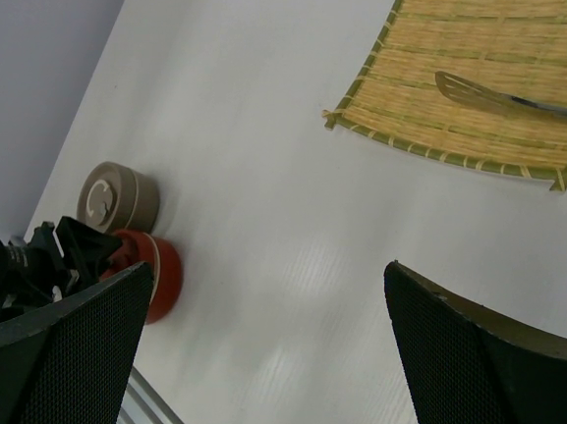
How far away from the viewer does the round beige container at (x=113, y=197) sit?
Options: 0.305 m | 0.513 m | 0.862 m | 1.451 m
0.513 m
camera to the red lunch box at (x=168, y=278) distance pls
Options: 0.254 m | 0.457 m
0.457 m
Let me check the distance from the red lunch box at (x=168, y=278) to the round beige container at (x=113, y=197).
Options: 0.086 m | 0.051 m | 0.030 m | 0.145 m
0.145 m
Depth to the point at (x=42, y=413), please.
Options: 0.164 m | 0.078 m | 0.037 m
0.078 m
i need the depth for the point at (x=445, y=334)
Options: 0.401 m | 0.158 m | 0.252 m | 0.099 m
0.099 m
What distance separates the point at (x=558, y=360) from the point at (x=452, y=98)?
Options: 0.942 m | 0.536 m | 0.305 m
0.305 m
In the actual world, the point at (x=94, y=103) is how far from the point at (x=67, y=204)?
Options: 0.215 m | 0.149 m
0.215 m
